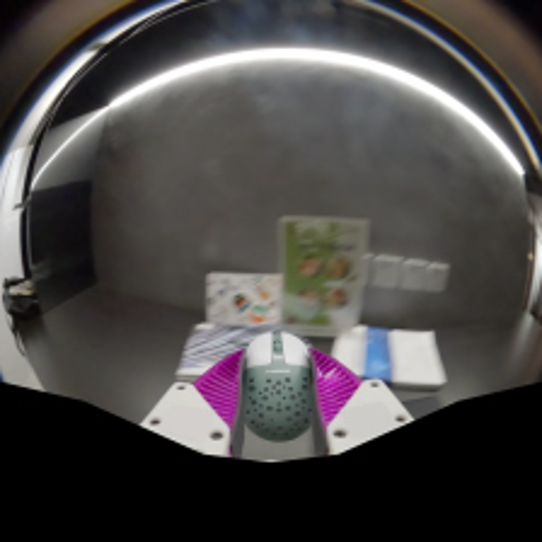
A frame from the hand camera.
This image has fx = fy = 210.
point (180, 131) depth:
55 centimeters
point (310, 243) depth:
51 centimeters
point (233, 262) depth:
63 centimeters
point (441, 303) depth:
55 centimeters
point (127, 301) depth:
68 centimeters
